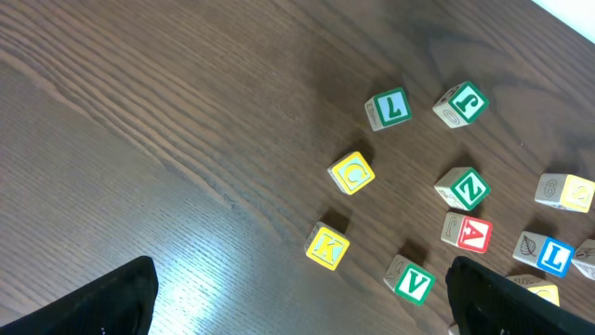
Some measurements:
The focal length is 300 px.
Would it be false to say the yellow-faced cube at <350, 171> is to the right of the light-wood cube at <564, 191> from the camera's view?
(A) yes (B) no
A
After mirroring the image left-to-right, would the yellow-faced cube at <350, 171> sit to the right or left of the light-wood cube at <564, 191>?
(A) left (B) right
B
